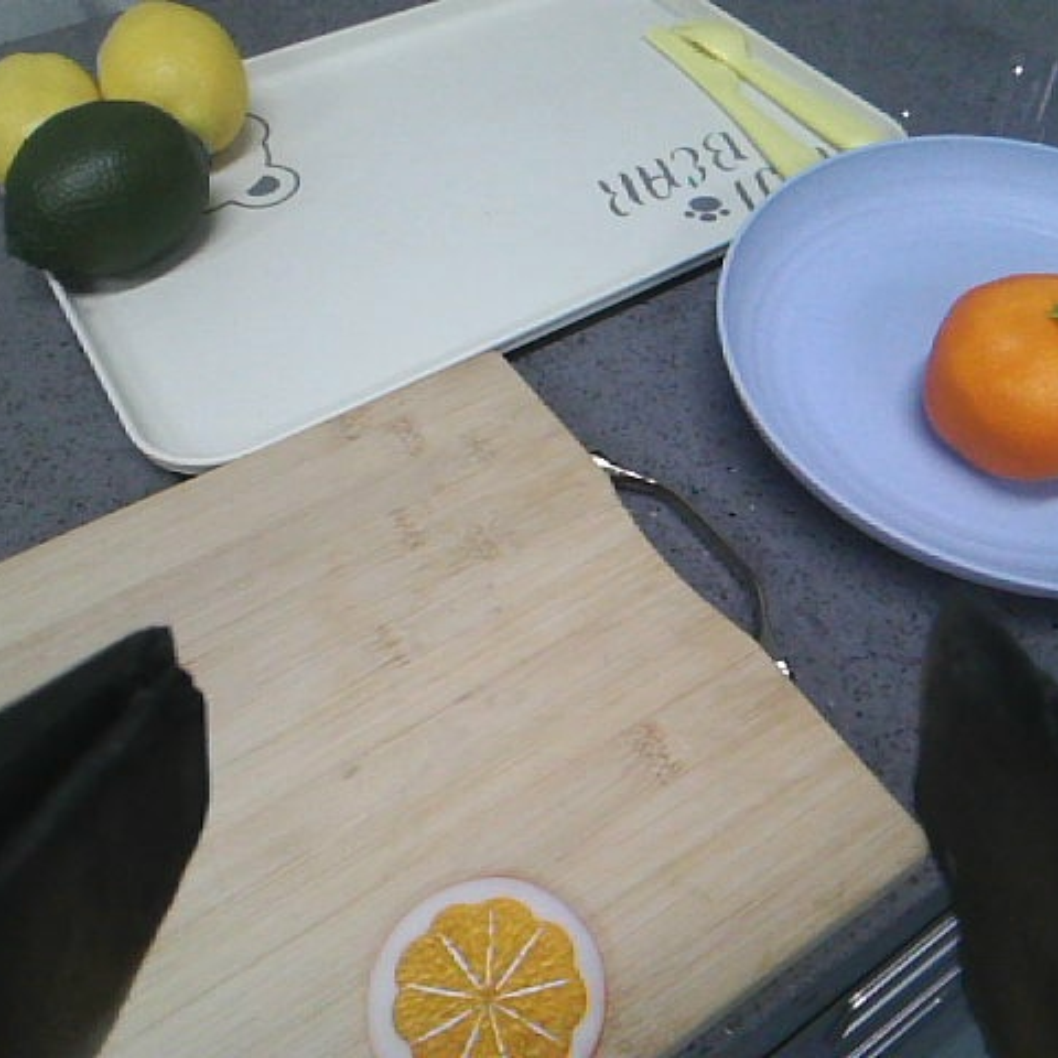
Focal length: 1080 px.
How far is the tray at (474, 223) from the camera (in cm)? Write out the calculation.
Actual size ≈ 37.6 cm
Edge pixels: (71, 325), (781, 48)
Size in pixels = √((781 − 71)² + (325 − 48)²) = 762 px
Distance = focal length × actual size ÷ size in pixels = 1080 × 37.6 ÷ 762 = 53.3 cm
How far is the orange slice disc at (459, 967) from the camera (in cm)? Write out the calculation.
Actual size ≈ 5.8 cm
Edge pixels: (373, 967), (602, 967)
Size in pixels = 602 − 373 = 229 px
Distance = focal length × actual size ÷ size in pixels = 1080 × 5.8 ÷ 229 = 27.4 cm
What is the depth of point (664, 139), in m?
0.538
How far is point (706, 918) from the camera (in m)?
0.283
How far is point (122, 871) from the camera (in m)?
0.088
